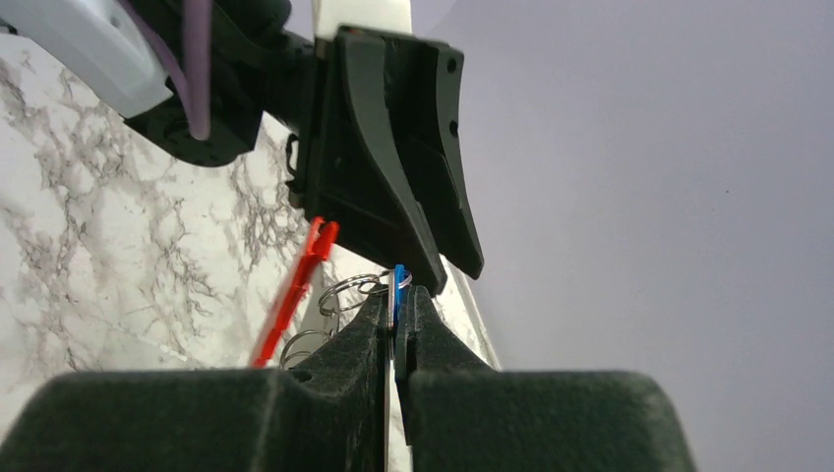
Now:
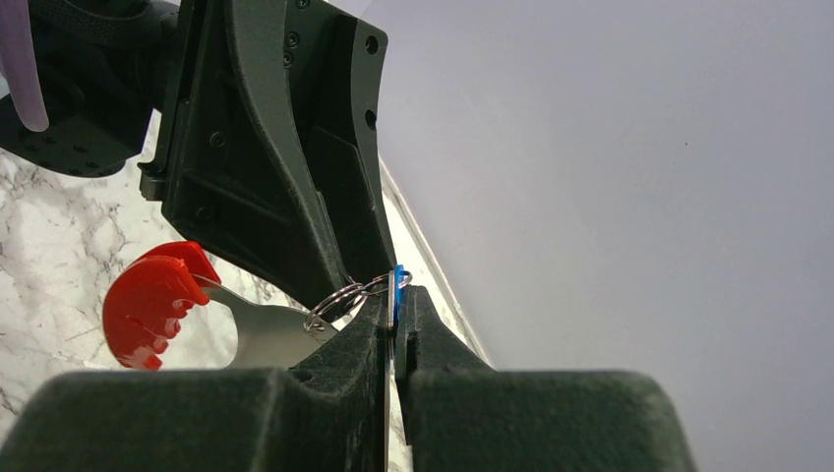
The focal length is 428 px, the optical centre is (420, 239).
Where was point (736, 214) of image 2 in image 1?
[776, 268]
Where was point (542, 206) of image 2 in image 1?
[576, 239]
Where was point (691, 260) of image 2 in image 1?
[725, 309]
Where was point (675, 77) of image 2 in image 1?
[720, 124]
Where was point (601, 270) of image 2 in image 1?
[630, 310]
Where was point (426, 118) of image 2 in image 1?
[471, 144]
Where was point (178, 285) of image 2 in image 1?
moved
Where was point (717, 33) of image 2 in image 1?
[767, 85]
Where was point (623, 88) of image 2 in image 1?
[666, 131]
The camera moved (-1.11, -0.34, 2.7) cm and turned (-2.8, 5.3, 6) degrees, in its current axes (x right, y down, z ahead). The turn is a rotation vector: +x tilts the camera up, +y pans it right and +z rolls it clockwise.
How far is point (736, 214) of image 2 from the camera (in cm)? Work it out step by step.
Same point in image 1: (776, 268)
Lens distortion: small
With the camera's turn undone = (776, 268) rotated by (2.8, -5.3, -6) degrees = (714, 213)
Parallax in x = 714 − 736 = -22 px
Pixels from centre = 714 − 420 = 294 px
Depth = (focal length × move right − pixels from centre × move ahead) ÷ parallax = (428 × (-1.11) − 294 × 2.7) ÷ (-22) = (-475.08 − 793.8) ÷ (-22) = -1268.88 ÷ (-22) = 57.7 cm
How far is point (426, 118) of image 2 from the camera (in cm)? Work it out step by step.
Same point in image 1: (471, 144)
Lens distortion: small
With the camera's turn undone = (471, 144) rotated by (2.8, -5.3, -6) degrees = (420, 120)
Parallax in x = 420 − 426 = -6 px, too small to triangulate
Depth by eye ≈ 85.5 cm
